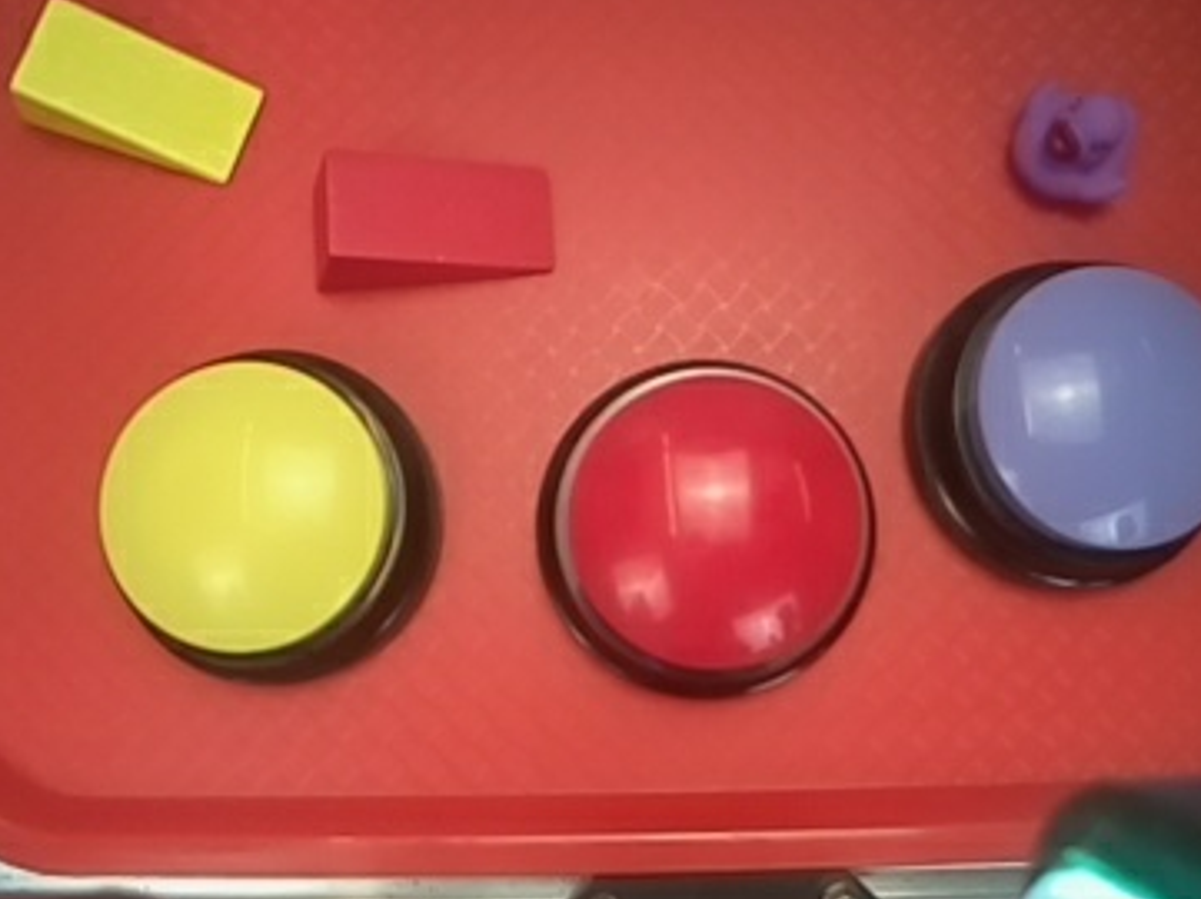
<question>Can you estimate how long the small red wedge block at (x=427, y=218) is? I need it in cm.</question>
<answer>About 6.0 centimeters</answer>
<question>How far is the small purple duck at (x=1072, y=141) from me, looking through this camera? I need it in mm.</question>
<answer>About 289 millimeters</answer>
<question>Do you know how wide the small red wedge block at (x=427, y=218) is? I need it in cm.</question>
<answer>About 3.2 centimeters</answer>
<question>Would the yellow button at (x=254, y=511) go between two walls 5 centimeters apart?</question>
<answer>No</answer>
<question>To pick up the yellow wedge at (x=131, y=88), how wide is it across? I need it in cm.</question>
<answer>About 3.2 centimeters</answer>
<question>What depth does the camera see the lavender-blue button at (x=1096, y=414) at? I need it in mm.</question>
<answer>About 266 millimeters</answer>
